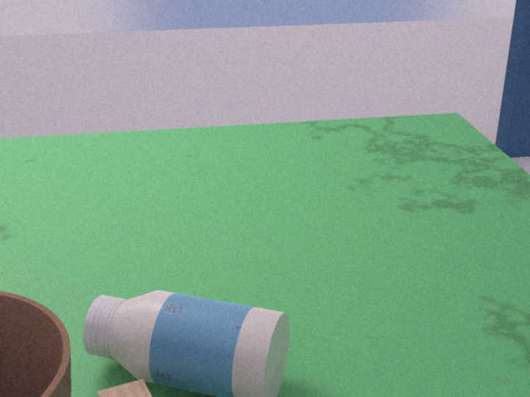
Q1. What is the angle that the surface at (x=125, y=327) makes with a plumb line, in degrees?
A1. 37

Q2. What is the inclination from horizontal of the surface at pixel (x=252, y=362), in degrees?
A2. 60

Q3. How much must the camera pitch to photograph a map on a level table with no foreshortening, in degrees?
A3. 64

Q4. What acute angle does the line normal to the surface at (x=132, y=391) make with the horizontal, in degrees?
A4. 90

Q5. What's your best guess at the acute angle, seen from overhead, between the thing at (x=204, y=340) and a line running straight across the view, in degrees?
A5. 17

